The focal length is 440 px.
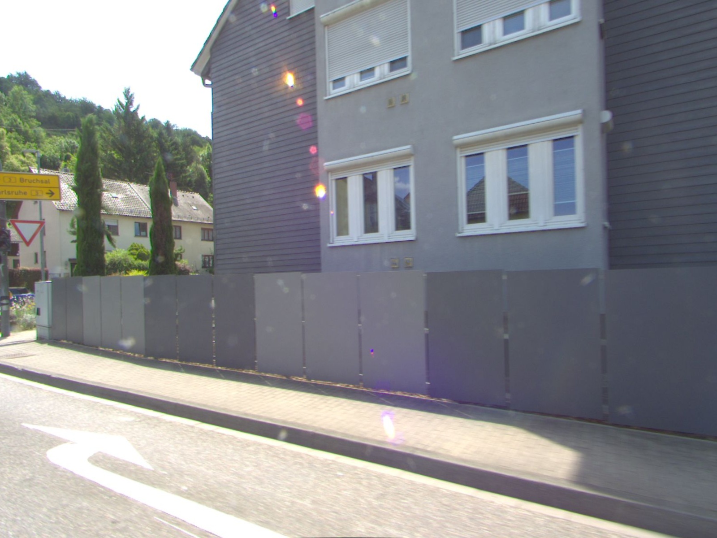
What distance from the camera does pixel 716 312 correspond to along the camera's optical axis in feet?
12.6

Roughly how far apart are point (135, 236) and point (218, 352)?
38.8 metres

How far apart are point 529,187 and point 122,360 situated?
23.5 ft

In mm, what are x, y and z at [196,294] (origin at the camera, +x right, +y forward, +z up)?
(-2690, 7189, -399)

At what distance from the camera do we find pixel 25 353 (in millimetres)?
8435

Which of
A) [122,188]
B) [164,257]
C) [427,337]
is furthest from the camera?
[122,188]

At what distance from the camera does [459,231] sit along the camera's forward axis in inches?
271

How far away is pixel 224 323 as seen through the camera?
6820 millimetres

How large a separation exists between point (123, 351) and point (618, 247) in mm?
8873

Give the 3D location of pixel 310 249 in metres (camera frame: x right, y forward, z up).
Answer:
(-1.10, 9.96, 0.43)

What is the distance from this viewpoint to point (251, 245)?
10953 mm

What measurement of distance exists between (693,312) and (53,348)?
1067cm

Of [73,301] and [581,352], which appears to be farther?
[73,301]

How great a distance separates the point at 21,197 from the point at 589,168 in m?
14.0

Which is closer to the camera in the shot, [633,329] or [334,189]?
[633,329]

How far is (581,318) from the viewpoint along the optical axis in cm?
434

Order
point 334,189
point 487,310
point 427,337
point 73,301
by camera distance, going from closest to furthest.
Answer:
point 487,310, point 427,337, point 334,189, point 73,301

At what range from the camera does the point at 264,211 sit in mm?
10722

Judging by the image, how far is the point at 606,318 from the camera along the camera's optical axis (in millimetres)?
4146

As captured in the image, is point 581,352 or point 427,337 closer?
point 581,352

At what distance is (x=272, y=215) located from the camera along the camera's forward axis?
1057 centimetres

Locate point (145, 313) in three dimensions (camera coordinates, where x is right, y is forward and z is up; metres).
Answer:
(-3.87, 7.88, -0.78)

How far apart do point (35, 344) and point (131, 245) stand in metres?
31.0
